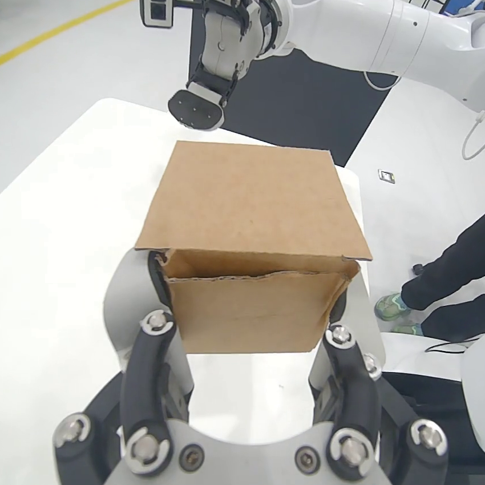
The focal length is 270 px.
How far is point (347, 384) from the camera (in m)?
0.073
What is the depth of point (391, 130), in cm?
241.0
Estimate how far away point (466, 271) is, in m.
0.952
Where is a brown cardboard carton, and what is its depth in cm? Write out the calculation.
Pixel: (257, 232)
Opposite edges: (136, 244), (370, 255)
Apparent size = √((370 − 136)² + (255 − 244)²) = 234 px
Physical size ≈ 8.3 cm
Depth = focal length × physical size ÷ apparent size = 270 × 8.3 ÷ 234 = 9.6 cm
